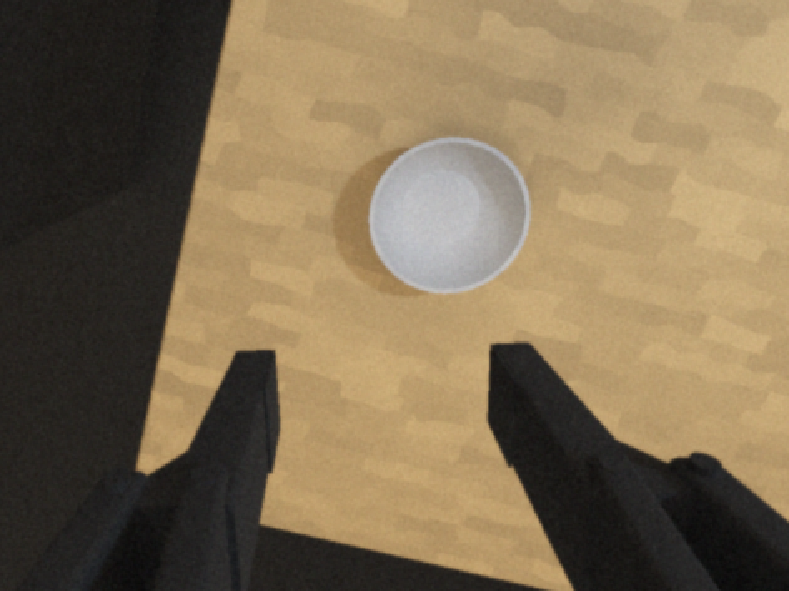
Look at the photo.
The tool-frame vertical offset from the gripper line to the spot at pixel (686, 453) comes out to 19.5 centimeters down.
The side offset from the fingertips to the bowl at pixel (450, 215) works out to 6.5 centimeters to the right.
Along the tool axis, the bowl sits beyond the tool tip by 22.1 centimeters.
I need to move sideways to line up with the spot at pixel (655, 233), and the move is 20.8 centimeters to the right.
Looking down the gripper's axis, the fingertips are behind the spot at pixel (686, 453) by 22.9 centimeters.
